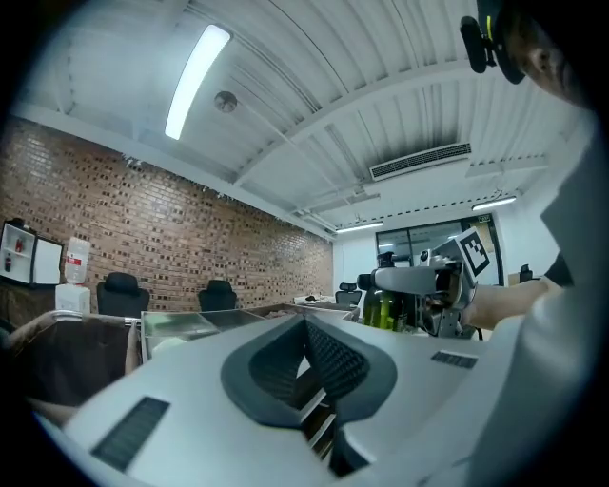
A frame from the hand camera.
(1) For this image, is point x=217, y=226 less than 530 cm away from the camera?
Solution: yes
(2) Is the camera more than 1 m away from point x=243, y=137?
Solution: yes
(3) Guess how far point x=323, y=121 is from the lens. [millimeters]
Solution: 1885 mm
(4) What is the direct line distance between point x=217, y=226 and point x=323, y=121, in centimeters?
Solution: 290 cm
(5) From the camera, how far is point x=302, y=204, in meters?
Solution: 4.61 m
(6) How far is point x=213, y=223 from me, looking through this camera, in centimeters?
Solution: 279 cm
